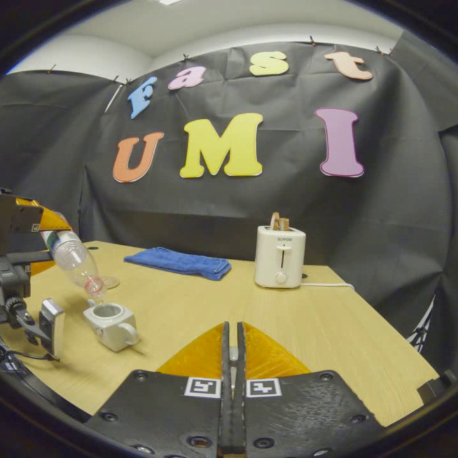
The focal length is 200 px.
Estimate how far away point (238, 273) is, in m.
0.62
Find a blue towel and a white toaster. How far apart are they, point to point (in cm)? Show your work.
Blue towel: at (159, 258), depth ~ 65.1 cm
White toaster: at (281, 243), depth ~ 48.1 cm
Gap across the image ~ 37.6 cm
Depth gap = 65.1 - 48.1 = 17.0 cm
Total distance = sqrt(gap across the image**2 + depth gap**2) = sqrt(37.6**2 + 17.0**2) = 41.3 cm
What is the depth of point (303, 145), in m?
0.61
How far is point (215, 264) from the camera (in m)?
0.65
